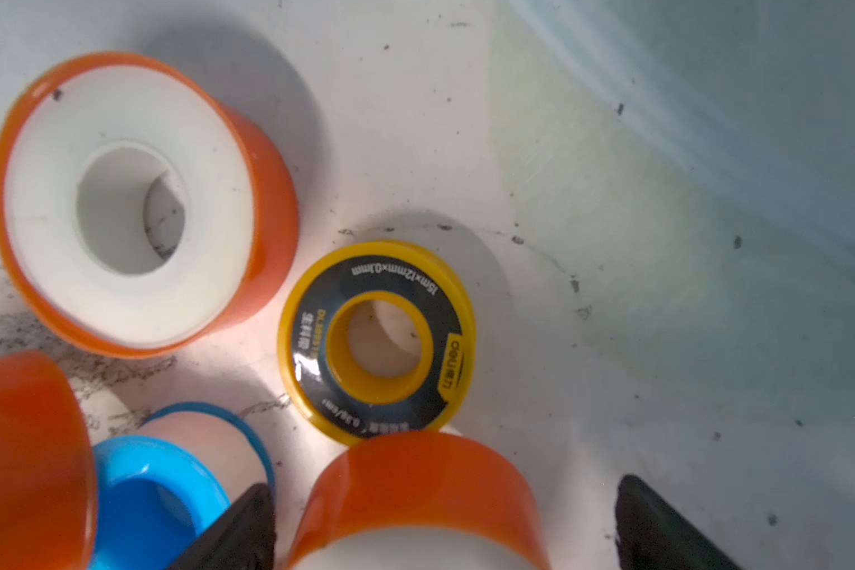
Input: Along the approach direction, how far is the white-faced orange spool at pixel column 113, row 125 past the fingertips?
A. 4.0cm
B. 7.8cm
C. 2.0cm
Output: A.
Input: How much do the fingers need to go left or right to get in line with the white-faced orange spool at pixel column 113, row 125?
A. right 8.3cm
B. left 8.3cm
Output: B.
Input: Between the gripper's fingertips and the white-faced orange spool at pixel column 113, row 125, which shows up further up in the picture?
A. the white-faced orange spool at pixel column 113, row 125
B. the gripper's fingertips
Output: A.
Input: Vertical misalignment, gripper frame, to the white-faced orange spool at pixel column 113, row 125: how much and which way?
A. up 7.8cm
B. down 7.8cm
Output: A.
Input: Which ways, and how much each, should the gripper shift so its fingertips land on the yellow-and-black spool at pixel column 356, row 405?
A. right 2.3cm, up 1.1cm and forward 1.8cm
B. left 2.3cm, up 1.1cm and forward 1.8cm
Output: B.
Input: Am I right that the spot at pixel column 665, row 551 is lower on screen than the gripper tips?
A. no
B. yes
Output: B.
